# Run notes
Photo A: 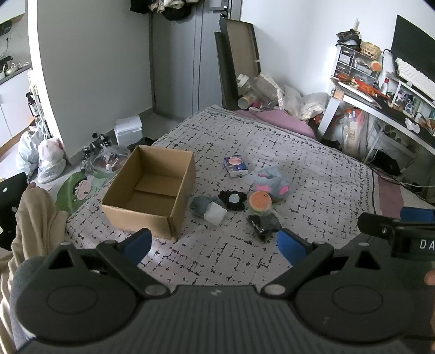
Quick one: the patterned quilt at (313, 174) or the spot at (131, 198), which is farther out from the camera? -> patterned quilt at (313, 174)
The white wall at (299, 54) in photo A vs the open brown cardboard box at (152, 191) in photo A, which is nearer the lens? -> open brown cardboard box
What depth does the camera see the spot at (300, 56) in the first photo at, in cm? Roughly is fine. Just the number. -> 93
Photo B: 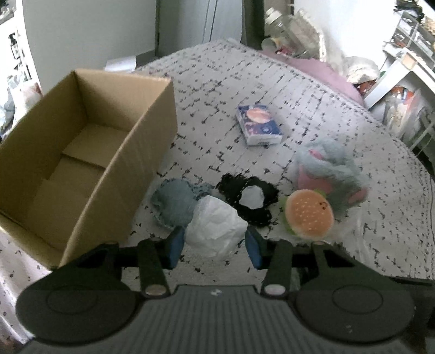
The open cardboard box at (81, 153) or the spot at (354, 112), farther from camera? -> spot at (354, 112)
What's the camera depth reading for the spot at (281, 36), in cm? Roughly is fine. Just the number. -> 58
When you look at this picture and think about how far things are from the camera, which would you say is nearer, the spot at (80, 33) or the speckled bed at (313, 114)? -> speckled bed at (313, 114)
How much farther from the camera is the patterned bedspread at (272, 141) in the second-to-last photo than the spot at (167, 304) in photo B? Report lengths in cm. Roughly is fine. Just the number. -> 63
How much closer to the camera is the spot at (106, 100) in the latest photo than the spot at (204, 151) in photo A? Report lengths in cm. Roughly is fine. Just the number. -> 41
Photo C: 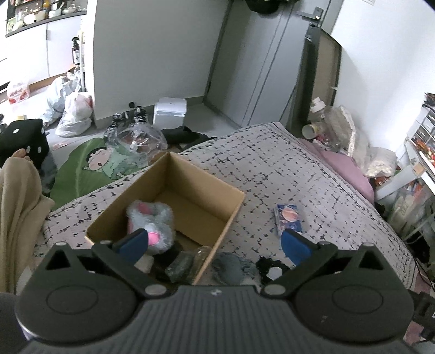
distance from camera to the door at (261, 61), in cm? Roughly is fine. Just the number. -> 112
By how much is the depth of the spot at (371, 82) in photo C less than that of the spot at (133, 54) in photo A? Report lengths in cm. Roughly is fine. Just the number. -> 56
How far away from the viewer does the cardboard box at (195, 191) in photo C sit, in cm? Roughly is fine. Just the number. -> 36
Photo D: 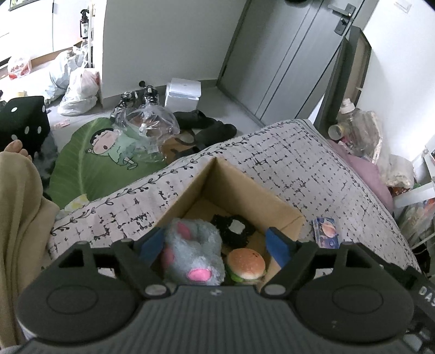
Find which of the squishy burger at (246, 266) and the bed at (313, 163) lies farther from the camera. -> bed
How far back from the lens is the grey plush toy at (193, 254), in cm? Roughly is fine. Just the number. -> 20
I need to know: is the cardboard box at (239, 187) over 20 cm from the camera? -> Yep.
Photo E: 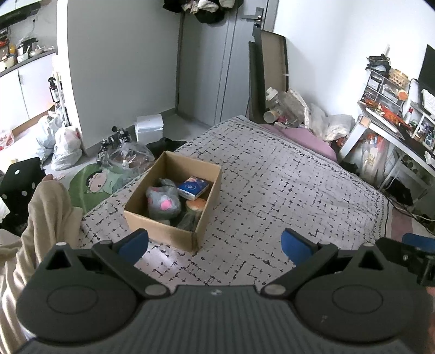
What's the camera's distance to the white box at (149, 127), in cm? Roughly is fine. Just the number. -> 133
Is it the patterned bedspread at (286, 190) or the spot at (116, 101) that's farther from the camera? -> spot at (116, 101)
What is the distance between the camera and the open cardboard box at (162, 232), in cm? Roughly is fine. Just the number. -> 36
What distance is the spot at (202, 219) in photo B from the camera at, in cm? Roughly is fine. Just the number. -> 14
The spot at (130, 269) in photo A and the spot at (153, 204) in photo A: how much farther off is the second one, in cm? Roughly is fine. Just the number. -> 40
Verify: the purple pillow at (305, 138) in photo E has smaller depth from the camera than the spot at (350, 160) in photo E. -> Yep.
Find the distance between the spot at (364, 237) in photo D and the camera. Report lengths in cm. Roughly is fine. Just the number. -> 38
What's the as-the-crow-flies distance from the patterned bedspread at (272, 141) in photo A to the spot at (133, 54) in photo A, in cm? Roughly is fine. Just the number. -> 130
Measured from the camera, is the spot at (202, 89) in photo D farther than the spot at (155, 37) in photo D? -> Yep.
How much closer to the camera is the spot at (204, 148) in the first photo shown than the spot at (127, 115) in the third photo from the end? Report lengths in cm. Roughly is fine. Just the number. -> 49
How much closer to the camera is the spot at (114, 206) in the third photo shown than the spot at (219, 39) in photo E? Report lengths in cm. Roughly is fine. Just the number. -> 93
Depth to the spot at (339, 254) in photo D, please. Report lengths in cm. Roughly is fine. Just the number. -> 8
